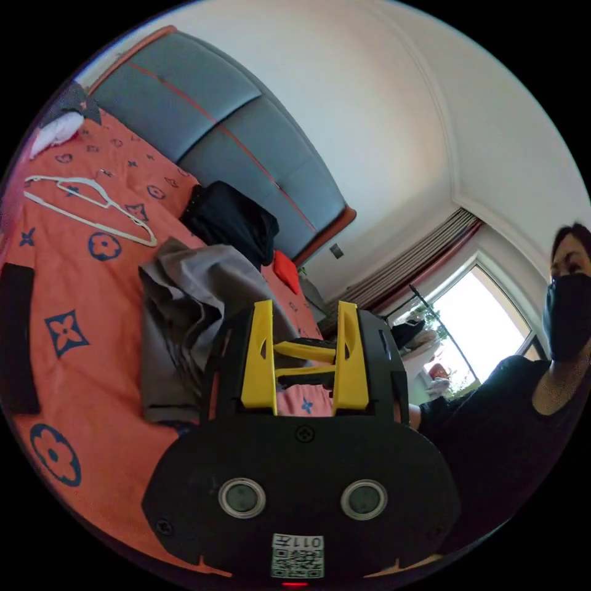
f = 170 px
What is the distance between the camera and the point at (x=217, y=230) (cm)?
About 48.9 cm
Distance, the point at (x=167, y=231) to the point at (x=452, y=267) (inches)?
About 92.7 in
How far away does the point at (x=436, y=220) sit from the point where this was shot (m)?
About 1.573 m
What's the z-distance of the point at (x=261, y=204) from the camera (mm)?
About 904 mm
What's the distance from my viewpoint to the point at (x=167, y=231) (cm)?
About 34.6 cm
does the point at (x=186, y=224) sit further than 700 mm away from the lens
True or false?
False
